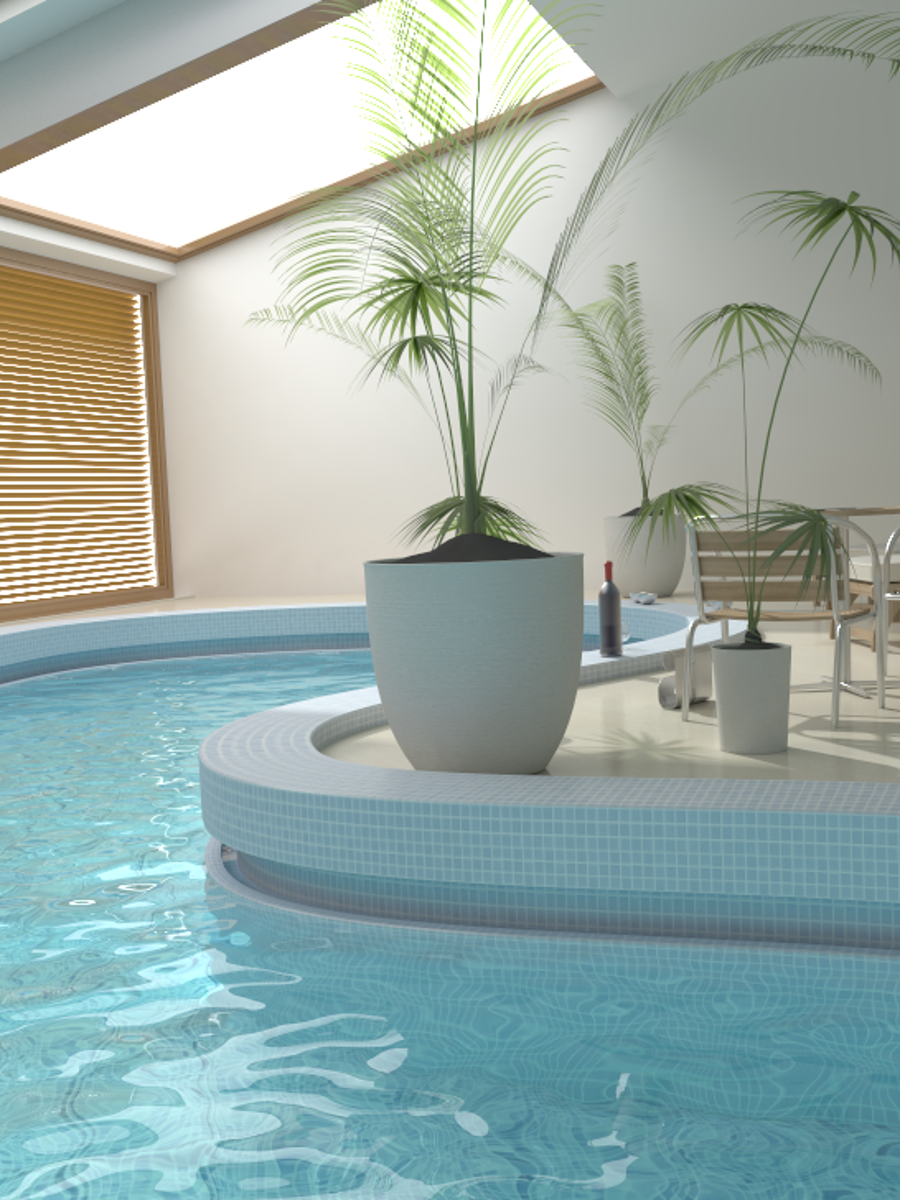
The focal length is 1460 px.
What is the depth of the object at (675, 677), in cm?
563.5
